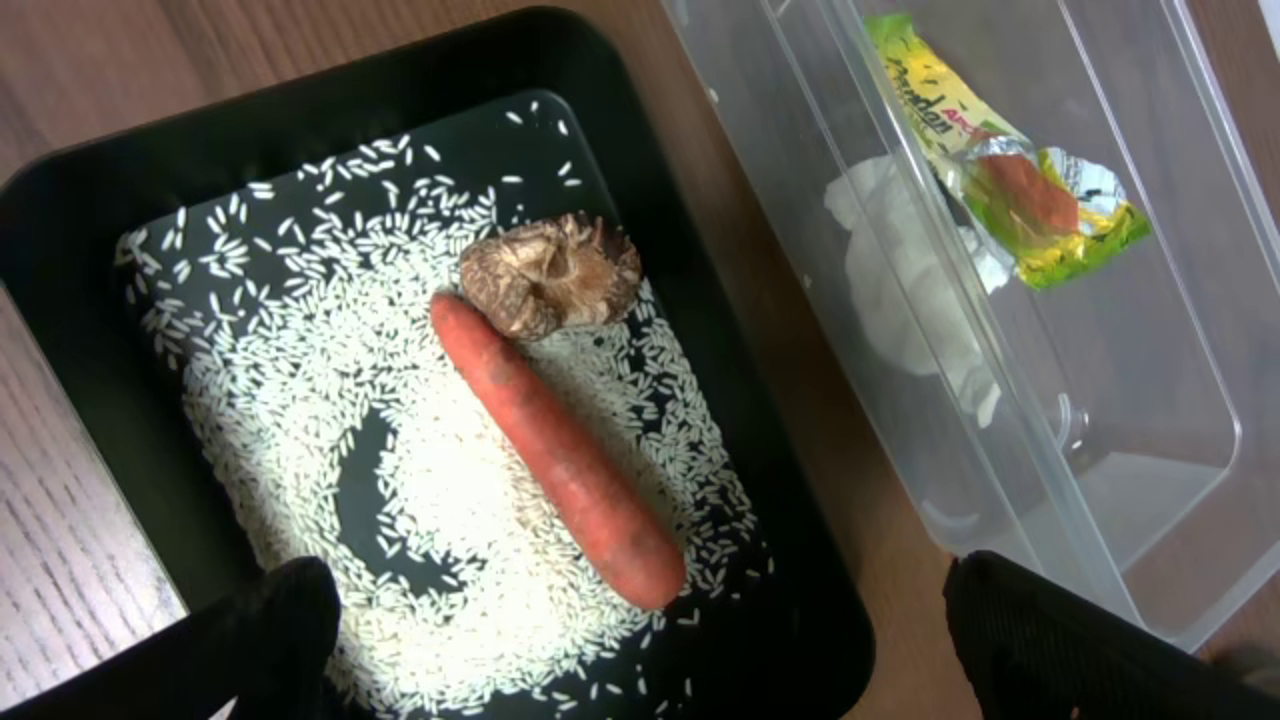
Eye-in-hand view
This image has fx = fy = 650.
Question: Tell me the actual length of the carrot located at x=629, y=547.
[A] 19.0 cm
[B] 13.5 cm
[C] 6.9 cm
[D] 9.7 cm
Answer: [B] 13.5 cm

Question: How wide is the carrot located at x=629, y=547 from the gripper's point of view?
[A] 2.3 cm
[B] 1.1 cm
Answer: [A] 2.3 cm

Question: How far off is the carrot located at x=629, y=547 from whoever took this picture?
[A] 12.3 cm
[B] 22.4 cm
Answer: [B] 22.4 cm

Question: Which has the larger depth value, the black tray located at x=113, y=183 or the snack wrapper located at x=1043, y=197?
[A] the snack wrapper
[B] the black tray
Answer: [A] the snack wrapper

